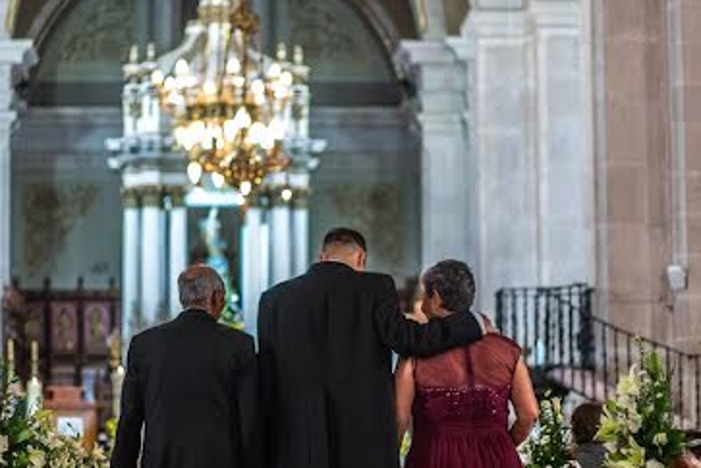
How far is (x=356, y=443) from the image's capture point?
822 centimetres

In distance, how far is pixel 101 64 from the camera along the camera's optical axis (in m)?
37.7

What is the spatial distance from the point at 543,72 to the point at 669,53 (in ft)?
22.7

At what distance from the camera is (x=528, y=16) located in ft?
79.7

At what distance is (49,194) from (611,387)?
70.6 ft

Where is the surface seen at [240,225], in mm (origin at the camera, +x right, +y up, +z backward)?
(-1908, 151, -36181)

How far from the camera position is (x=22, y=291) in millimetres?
35546

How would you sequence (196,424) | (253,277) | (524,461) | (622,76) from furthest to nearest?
1. (253,277)
2. (622,76)
3. (524,461)
4. (196,424)

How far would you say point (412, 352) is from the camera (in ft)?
27.2

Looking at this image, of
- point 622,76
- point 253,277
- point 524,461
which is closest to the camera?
point 524,461

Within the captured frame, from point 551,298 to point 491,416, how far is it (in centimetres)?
1379

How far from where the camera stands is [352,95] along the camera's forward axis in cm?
3796

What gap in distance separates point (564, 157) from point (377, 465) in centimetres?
1568

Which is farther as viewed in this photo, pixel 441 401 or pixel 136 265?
pixel 136 265

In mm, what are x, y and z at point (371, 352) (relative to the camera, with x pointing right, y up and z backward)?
(84, -471, -8286)

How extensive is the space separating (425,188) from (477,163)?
5698 mm

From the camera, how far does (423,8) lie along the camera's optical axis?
98.2 feet

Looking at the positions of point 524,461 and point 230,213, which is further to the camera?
point 230,213

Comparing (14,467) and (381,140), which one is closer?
(14,467)

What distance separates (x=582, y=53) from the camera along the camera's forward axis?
17.8 m

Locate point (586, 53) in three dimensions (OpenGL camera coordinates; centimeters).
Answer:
(197, 151, -1759)

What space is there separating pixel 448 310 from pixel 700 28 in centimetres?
879

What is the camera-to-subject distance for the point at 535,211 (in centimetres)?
2424
